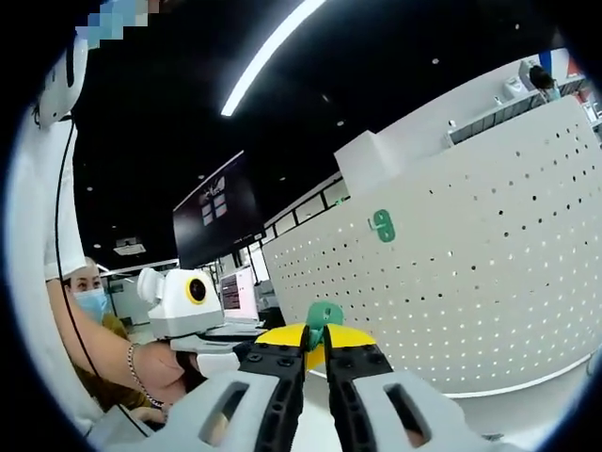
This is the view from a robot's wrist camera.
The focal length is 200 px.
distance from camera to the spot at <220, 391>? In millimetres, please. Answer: Approximately 43 millimetres.
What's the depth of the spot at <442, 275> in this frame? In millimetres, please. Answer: Its depth is about 207 millimetres.
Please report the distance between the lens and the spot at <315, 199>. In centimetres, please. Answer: The spot at <315, 199> sits about 436.1 centimetres away.
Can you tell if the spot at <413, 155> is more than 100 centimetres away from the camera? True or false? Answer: true
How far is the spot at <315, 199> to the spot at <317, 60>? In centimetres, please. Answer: 302.5 centimetres or so.
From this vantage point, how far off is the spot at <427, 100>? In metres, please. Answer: 2.021 metres from the camera.
